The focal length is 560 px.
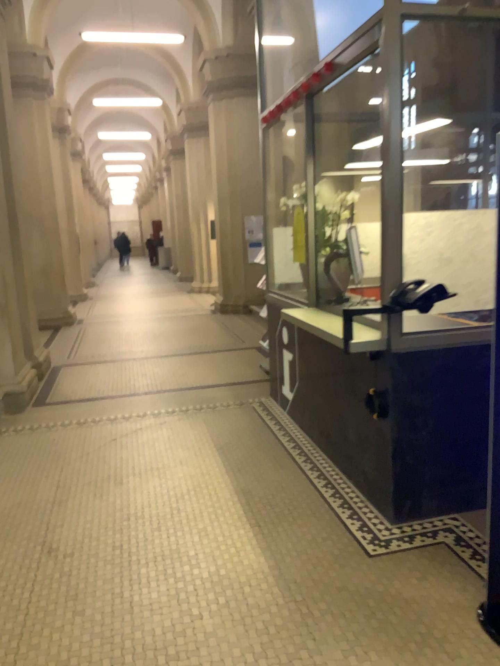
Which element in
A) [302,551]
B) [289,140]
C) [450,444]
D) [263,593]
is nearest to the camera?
[263,593]

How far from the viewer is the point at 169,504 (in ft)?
10.5

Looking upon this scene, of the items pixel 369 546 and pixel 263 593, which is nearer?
pixel 263 593

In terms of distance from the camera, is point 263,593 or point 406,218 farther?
point 406,218

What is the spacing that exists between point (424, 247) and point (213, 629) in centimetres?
195

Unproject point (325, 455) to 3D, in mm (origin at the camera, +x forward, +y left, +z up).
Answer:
(3744, -513, -869)

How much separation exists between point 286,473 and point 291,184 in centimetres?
204

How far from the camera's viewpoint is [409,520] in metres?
2.91

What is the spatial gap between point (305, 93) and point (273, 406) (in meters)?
2.55

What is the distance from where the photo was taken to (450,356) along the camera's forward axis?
2.83 metres

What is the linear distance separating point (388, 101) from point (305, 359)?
6.76 feet

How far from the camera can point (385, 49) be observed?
2.55 meters

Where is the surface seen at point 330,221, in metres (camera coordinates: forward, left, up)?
(4.39, -0.64, 0.82)

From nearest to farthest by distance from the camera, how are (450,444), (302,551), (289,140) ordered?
(302,551) < (450,444) < (289,140)

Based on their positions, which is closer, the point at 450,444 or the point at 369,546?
the point at 369,546

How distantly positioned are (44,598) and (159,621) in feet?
1.82

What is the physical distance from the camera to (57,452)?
401 cm

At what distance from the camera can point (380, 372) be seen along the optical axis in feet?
9.47

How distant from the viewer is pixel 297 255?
414 cm

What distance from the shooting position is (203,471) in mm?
3637

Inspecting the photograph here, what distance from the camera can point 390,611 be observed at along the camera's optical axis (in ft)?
7.33

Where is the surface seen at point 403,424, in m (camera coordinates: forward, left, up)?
(2.84, -0.79, -0.50)

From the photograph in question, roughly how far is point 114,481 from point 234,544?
1.09 m
